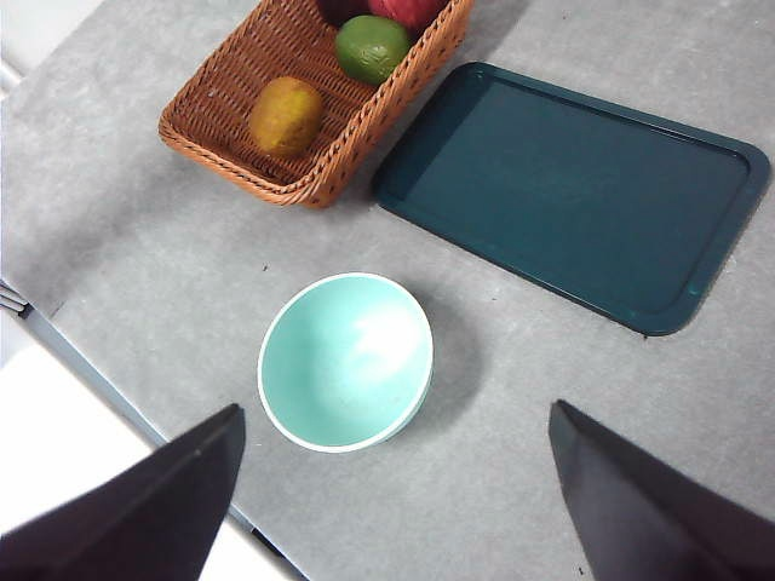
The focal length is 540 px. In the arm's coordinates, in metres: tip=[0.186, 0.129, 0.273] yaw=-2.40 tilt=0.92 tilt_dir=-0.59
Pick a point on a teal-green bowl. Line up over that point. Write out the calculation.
Teal-green bowl: at (346, 362)
Where the gripper would land: (518, 533)
Offset right in the image ≈ -0.113 m
Offset up in the image ≈ 0.116 m
Image right, in the arm's axes = (cos(yaw), sin(yaw)) = (cos(-2.40), sin(-2.40)) = (-0.737, -0.675)
Image up, in the arm's axes = (-sin(yaw), cos(yaw)) = (0.675, -0.737)
Move = offset right × image right + offset up × image up = -0.113 × (-0.737, -0.675) + 0.116 × (0.675, -0.737) = (0.162, -0.009) m
New position = tip + move = (0.186, 0.129) + (0.162, -0.009) = (0.348, 0.120) m
Distance to move = √(0.162² + (-0.009)²) = 0.162 m
Lined up already (within 0.02 m)? 0.162 ≥ 0.02, so no
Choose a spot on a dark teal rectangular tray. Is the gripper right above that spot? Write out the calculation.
Dark teal rectangular tray: at (569, 194)
Where the gripper would land: (518, 533)
Offset right in the image ≈ 0.063 m
Offset up in the image ≈ 0.232 m
Image right, in the arm's axes = (cos(yaw), sin(yaw)) = (cos(-2.40), sin(-2.40)) = (-0.737, -0.675)
Image up, in the arm's axes = (-sin(yaw), cos(yaw)) = (0.675, -0.737)
Move = offset right × image right + offset up × image up = 0.063 × (-0.737, -0.675) + 0.232 × (0.675, -0.737) = (0.110, -0.214) m
New position = tip + move = (0.186, 0.129) + (0.110, -0.214) = (0.296, -0.085) m
Distance to move = √(0.110² + (-0.214)²) = 0.241 m
Lined up (within 0.02 m)? 0.241 ≥ 0.02, so no
